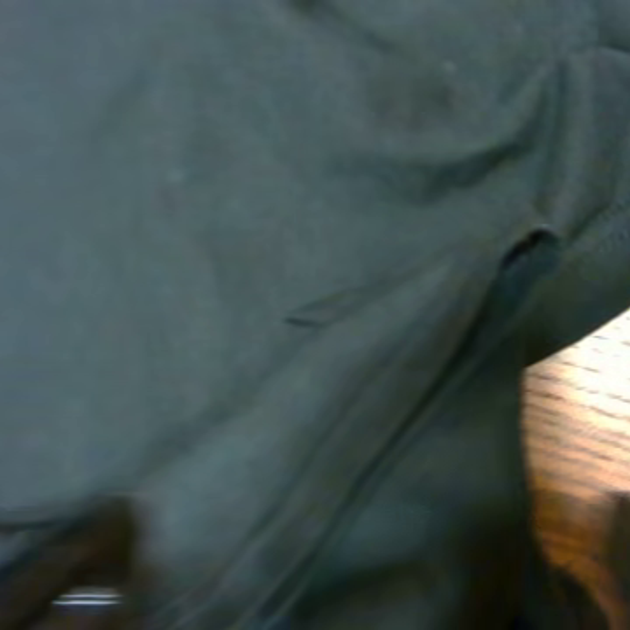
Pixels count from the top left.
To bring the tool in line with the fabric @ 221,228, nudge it left.
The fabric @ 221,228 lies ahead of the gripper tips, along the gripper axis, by 12.1 centimetres.
